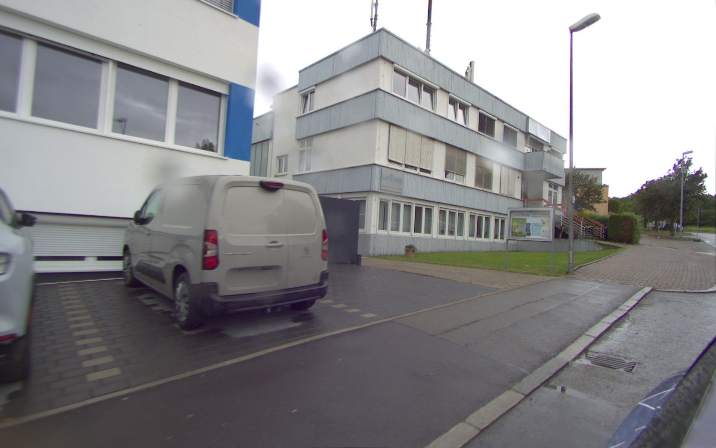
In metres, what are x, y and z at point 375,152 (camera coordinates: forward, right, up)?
(16.95, 1.01, 2.96)

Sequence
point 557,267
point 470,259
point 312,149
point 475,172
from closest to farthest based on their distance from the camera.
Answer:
point 557,267, point 470,259, point 312,149, point 475,172

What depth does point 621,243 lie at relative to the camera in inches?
908

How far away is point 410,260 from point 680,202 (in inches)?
1530

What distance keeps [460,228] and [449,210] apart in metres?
1.82

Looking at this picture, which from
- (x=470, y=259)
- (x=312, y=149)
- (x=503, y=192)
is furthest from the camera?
(x=503, y=192)

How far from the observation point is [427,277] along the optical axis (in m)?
8.67

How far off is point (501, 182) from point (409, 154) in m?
9.59

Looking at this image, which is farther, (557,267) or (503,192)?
(503,192)

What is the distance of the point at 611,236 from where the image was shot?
2704 cm

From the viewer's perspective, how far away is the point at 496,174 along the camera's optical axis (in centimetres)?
2428

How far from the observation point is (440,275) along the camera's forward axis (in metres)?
9.28

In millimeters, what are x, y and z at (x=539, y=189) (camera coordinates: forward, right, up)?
(29779, 15012, 2352)

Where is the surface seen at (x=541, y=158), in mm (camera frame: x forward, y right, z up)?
(25966, 13194, 4160)

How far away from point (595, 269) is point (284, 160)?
17.5 meters

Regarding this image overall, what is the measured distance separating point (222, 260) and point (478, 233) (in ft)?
76.3

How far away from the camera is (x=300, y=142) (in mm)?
21811

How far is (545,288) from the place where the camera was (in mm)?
7988

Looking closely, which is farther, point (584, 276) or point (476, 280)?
point (584, 276)

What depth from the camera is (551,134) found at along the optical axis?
29233mm

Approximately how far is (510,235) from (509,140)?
600 inches

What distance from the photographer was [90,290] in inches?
272

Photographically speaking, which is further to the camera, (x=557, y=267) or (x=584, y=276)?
(x=557, y=267)
